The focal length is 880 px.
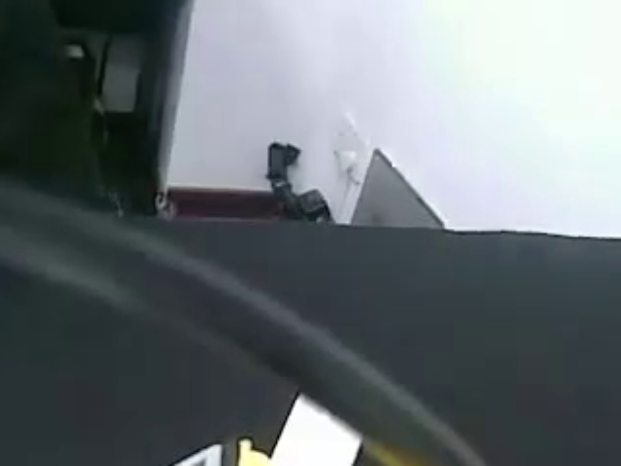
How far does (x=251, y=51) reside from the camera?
4.094 ft

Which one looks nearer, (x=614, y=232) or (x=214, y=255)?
(x=214, y=255)

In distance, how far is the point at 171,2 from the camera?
1.224 m

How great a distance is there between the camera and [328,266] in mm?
498

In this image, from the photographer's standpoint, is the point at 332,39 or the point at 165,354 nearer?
the point at 165,354

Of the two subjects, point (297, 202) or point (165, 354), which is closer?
point (165, 354)

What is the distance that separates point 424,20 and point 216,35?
0.329 meters

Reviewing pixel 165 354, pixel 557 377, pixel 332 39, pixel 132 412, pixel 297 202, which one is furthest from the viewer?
pixel 297 202

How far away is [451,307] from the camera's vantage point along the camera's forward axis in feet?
1.605

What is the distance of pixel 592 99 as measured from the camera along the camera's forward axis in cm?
81.1

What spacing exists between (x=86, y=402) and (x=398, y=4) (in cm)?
80.6

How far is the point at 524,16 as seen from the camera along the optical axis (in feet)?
2.890

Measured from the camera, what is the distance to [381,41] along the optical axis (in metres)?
1.103

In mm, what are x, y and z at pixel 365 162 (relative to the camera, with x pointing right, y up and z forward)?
(72, 91, 1162)

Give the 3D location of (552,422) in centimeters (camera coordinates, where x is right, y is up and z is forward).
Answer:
(11.5, -9.0, 41.9)

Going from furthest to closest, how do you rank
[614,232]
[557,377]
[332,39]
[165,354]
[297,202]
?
[297,202]
[332,39]
[614,232]
[557,377]
[165,354]

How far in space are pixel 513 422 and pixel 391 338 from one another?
0.245ft

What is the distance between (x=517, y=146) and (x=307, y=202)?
0.443m

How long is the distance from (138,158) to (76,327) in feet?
3.237

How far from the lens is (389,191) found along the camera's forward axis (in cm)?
112.3

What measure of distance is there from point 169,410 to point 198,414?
1.3 centimetres

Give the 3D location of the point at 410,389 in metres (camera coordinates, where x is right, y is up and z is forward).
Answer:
(0.048, -0.074, 0.417)

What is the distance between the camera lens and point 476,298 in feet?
1.660
